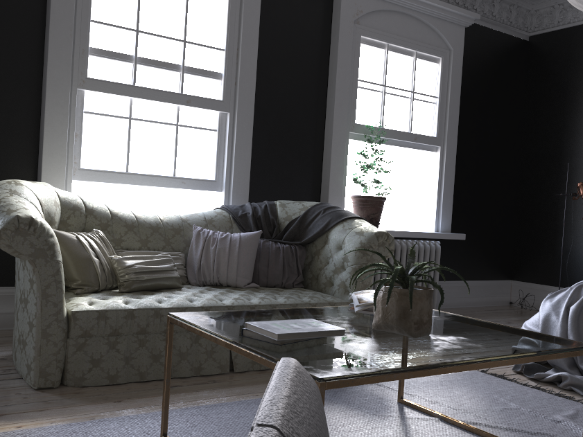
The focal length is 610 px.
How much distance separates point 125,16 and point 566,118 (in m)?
5.43

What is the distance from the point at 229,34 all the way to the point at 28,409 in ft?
12.2

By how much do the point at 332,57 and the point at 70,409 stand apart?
14.6 ft

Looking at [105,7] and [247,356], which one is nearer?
[247,356]

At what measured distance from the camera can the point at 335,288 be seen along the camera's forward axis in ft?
15.1

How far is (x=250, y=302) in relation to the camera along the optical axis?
402cm

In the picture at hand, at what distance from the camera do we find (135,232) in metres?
4.50

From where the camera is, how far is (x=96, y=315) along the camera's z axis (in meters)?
3.41

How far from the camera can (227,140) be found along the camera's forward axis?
557 centimetres

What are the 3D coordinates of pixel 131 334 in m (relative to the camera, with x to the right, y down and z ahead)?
(-0.93, 0.68, 3.54)

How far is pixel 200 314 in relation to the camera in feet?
8.72

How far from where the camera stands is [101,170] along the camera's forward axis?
498 centimetres

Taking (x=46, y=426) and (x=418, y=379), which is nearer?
(x=46, y=426)

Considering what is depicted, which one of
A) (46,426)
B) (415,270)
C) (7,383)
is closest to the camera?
(415,270)

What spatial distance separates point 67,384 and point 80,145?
2189mm

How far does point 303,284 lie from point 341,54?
101 inches

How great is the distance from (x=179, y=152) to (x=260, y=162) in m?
0.85

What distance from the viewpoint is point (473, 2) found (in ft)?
24.4

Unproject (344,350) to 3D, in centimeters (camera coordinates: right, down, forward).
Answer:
(19, 46, 215)

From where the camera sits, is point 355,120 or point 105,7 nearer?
point 105,7

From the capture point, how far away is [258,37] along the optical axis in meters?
5.82

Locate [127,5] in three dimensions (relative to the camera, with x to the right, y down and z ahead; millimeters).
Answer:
(-1339, -1741, 5013)

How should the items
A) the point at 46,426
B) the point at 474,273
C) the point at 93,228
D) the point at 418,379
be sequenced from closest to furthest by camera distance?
the point at 46,426 < the point at 418,379 < the point at 93,228 < the point at 474,273
